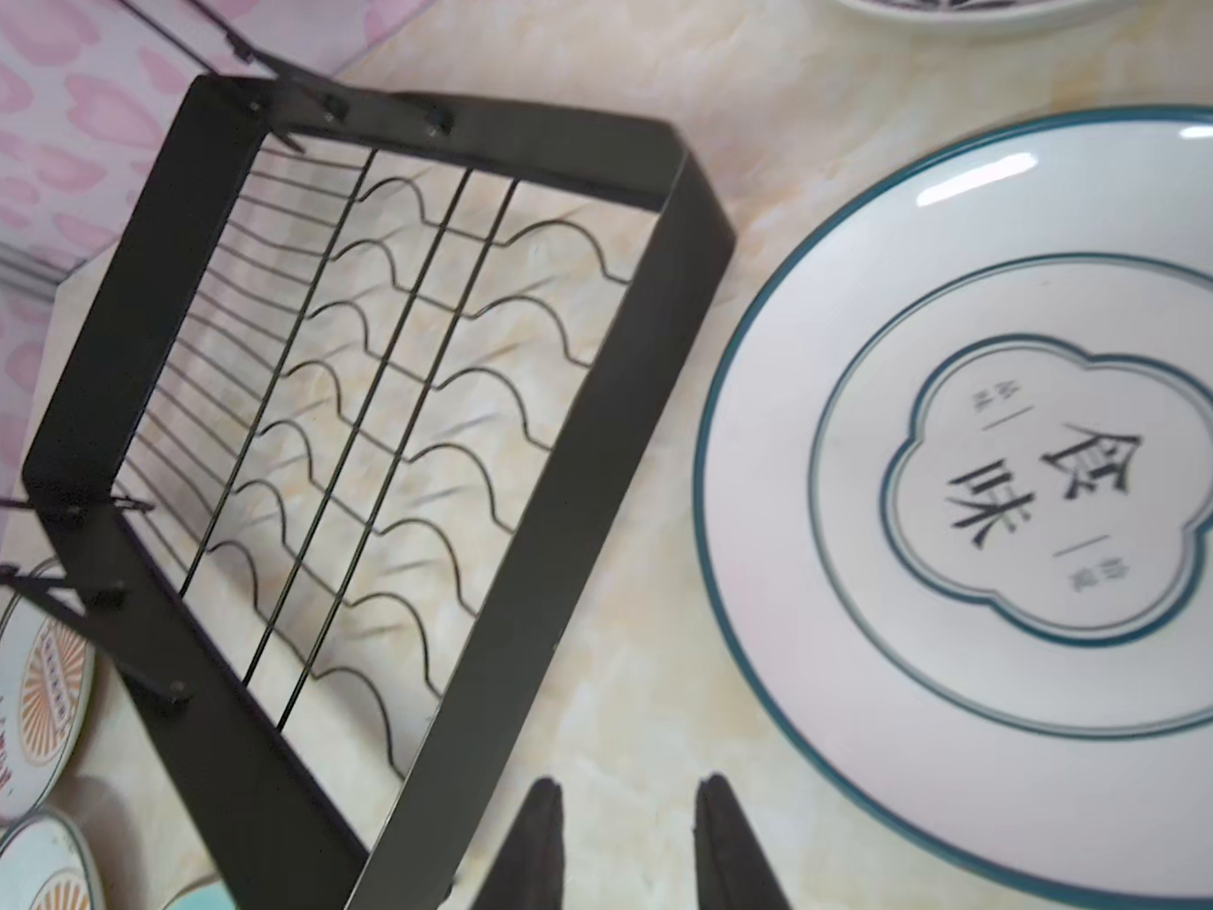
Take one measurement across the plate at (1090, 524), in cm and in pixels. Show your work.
True span ≈ 20.0 cm
Edges: (1085, 112), (1085, 905)
Span in pixels = 905 - 112 = 793 px
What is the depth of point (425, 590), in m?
0.292
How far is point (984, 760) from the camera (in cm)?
16.7
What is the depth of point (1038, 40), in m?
0.208
